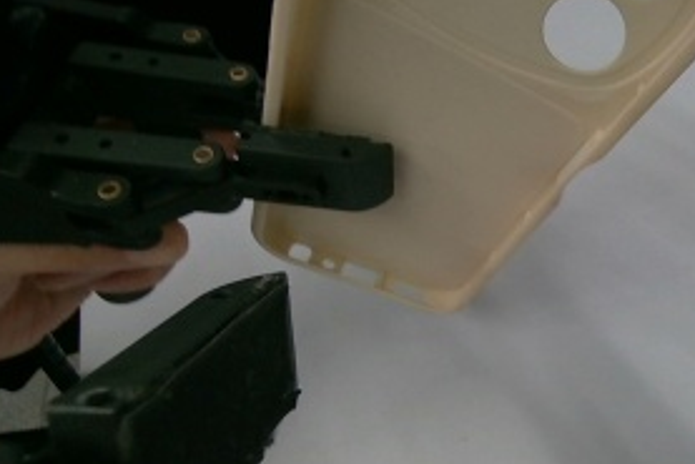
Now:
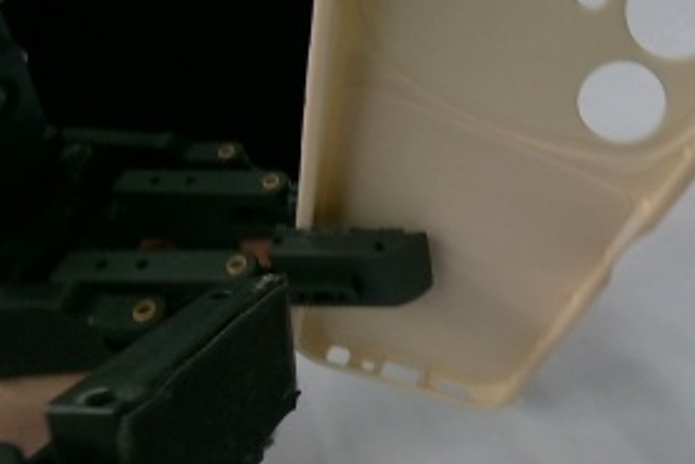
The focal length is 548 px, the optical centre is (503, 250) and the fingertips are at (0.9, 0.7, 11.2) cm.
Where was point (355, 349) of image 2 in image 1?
[316, 248]
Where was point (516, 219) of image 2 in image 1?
[471, 134]
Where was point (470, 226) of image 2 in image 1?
[427, 139]
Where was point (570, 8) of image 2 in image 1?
out of view
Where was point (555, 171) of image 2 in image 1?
[512, 91]
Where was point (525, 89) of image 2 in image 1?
[489, 5]
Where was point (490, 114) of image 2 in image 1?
[453, 27]
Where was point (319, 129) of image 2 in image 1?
[289, 27]
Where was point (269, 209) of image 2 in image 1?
[235, 102]
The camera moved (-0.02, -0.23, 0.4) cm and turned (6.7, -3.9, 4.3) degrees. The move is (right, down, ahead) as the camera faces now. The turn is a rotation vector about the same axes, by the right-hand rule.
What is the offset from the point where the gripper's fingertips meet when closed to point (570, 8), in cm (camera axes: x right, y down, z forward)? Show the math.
In image 1: out of view, so can't triangulate
Depth by eye ≈ 10.5 cm
Right of the camera = (x − centre x) × depth ÷ focal length = (570 − 503) × 10.5 ÷ 548 = 1.3 cm
Down from the camera = (y − centre y) × depth ÷ focal length = (8 − 250) × 10.5 ÷ 548 = -4.6 cm
From the fingertips = (right, down, depth) − fingertips = (1.3, -4.6, 10.5) − (0.9, 0.7, 11.2) = (0.4, -5.3, -0.7) cm
Between the fingers? no
